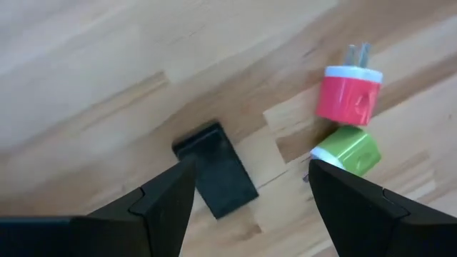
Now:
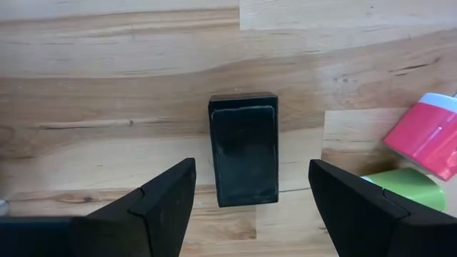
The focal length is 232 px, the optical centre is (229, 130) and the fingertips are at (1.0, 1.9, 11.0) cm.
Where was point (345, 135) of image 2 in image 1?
[286, 122]
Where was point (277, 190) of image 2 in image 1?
[254, 187]
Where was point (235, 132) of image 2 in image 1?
[201, 160]
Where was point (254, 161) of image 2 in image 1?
[225, 174]
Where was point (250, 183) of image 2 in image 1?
[231, 191]
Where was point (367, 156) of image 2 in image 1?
[312, 130]
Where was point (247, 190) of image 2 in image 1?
[232, 197]
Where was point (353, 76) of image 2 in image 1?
[270, 79]
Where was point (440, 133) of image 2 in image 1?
[343, 95]
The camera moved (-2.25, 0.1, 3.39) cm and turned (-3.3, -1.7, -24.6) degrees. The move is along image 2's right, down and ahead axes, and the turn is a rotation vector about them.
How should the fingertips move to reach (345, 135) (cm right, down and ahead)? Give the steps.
In image 1: (286, 122)
Lens distortion: small
Without the rotation = (286, 122) rotated by (3.3, 1.7, 24.6) degrees = (294, 135)
Parallax in x = 294 - 345 = -51 px
Pixels from centre = 294 - 229 = 65 px
Depth = (focal length * move right - pixels from centre * move ahead) / parallax = (232 * (-2.25) - 65 * 3.39) / (-51) = (-522 - 220.35) / (-51) = -742.35 / (-51) = 14.6 cm
Right of the camera = (x - centre x) * depth / focal length = (345 - 229) * 14.6 / 232 = 7.3 cm
Down from the camera = (y - centre y) * depth / focal length = (135 - 130) * 14.6 / 232 = 0.3 cm
Offset = (right, down, depth) - fingertips = (7.3, 0.3, 14.6) - (1.0, 1.9, 11.0) = (6.3, -1.6, 3.6) cm
If I closed now, would that point be between the fingertips? no
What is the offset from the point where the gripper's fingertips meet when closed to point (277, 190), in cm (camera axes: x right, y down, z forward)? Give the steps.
In image 1: (254, 187)
Lens distortion: small
Without the rotation = (254, 187) rotated by (3.3, 1.7, 24.6) degrees = (237, 180)
Parallax in x = 237 - 277 = -40 px
Pixels from centre = 237 - 229 = 8 px
Depth = (focal length * move right - pixels from centre * move ahead) / parallax = (232 * (-2.25) - 8 * 3.39) / (-40) = (-522 - 27.12) / (-40) = -549.12 / (-40) = 13.7 cm
Right of the camera = (x - centre x) * depth / focal length = (277 - 229) * 13.7 / 232 = 2.8 cm
Down from the camera = (y - centre y) * depth / focal length = (190 - 130) * 13.7 / 232 = 3.5 cm
Offset = (right, down, depth) - fingertips = (2.8, 3.5, 13.7) - (1.0, 1.9, 11.0) = (1.8, 1.6, 2.7) cm
If I closed now, would that point be between the fingertips? no
